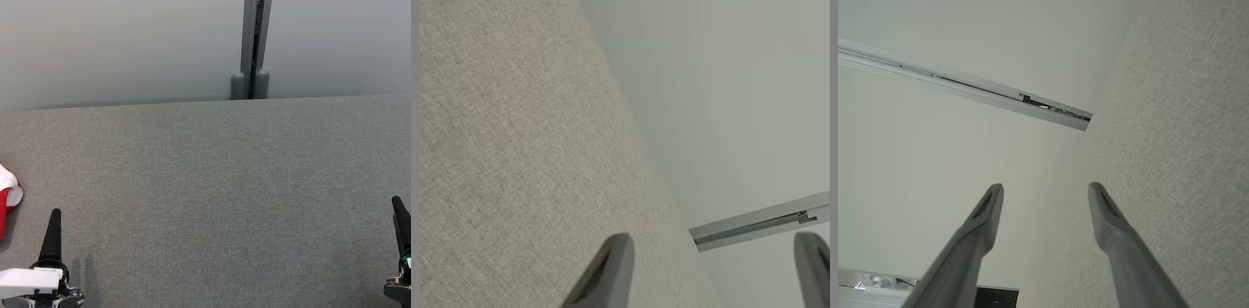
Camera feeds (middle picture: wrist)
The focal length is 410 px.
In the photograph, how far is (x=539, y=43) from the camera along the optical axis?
301mm

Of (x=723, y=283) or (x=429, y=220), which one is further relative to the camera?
(x=723, y=283)

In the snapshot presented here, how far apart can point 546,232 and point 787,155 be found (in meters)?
0.559

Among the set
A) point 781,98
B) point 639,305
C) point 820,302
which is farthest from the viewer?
point 781,98

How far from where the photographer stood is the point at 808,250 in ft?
0.285

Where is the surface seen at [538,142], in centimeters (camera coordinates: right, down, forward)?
(-4.8, -0.6, 25.4)

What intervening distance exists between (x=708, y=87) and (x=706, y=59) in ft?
0.146

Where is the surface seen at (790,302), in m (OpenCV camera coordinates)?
(0.352, 0.318, 0.796)

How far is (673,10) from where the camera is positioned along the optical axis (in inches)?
25.56

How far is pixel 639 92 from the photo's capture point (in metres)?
0.711

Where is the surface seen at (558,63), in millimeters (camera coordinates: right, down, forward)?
(-43, -62, 316)

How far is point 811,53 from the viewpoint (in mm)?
614

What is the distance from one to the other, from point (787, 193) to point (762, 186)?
4.9cm

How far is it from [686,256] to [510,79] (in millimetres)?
254

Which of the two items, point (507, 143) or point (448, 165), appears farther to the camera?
point (507, 143)

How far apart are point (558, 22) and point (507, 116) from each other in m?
0.132

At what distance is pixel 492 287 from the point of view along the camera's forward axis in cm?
18.8

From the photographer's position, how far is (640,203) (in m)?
0.357

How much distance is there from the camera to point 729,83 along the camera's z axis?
667 mm

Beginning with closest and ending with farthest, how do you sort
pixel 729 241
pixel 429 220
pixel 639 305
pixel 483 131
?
pixel 429 220
pixel 483 131
pixel 639 305
pixel 729 241

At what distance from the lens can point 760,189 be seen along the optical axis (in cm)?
72.2

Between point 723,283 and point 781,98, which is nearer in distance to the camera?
point 781,98

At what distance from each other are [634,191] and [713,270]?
54.5 centimetres
